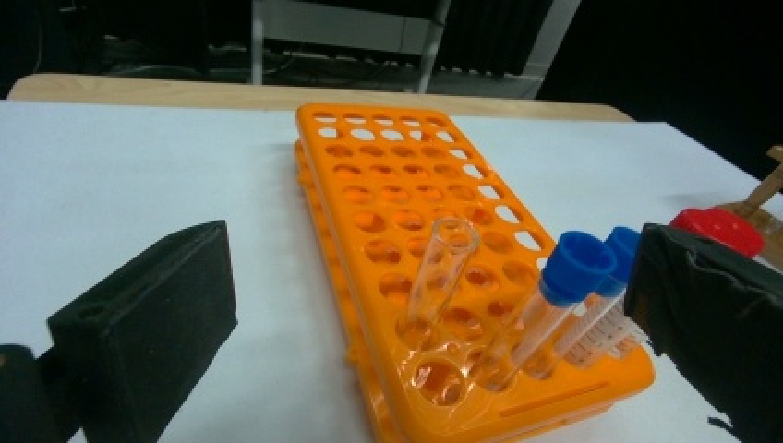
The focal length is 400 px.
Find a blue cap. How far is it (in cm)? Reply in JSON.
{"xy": [580, 263], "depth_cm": 10.7}
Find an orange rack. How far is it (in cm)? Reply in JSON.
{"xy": [396, 172], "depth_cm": 25.4}
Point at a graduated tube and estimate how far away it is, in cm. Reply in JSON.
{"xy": [453, 244], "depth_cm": 13.0}
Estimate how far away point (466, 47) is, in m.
2.320
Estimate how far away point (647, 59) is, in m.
1.167
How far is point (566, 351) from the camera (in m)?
0.152
